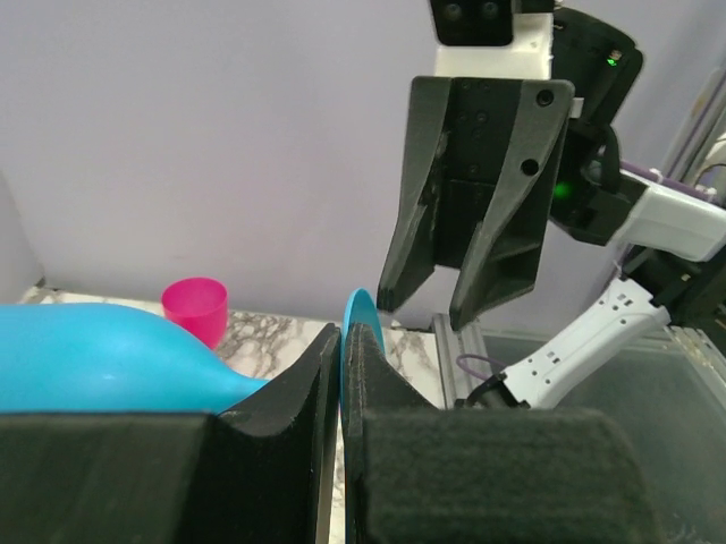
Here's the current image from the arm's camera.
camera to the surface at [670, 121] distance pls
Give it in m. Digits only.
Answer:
0.634
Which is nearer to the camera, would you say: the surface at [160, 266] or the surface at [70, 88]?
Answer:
surface at [70, 88]
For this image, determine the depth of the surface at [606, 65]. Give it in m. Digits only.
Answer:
0.265
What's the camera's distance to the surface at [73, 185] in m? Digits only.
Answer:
0.718
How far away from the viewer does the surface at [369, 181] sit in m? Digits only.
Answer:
0.701
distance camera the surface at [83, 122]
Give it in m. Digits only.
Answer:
0.656
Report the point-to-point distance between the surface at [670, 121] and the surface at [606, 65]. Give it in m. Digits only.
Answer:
0.481
